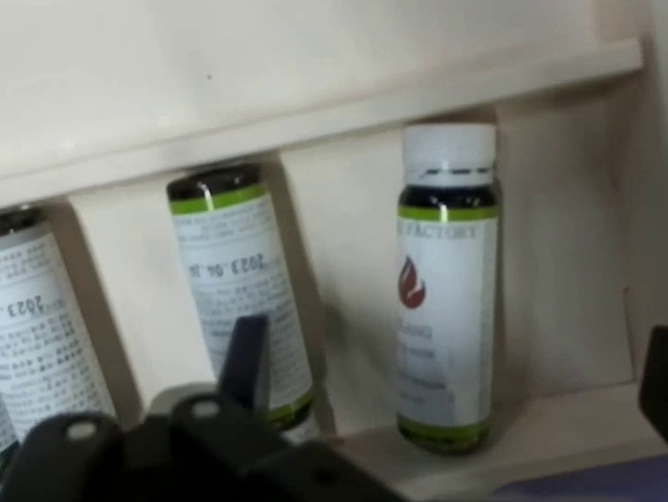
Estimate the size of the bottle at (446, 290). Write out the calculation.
Physical span ≈ 8.2 cm
Edges: (445, 453), (449, 124)
Span in the image = √((449 − 445)² + (453 − 124)²) = 329 px
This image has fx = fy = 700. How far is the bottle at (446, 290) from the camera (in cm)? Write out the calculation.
Distance = focal length × physical span ÷ span in the image = 700 × 8.2 ÷ 329 = 17.4 cm
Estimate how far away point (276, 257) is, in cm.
17.1
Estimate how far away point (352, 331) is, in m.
0.190
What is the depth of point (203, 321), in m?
0.172
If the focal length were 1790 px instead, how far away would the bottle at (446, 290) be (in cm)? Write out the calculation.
Distance = focal length × physical span ÷ span in the image = 1790 × 8.2 ÷ 329 = 44.6 cm
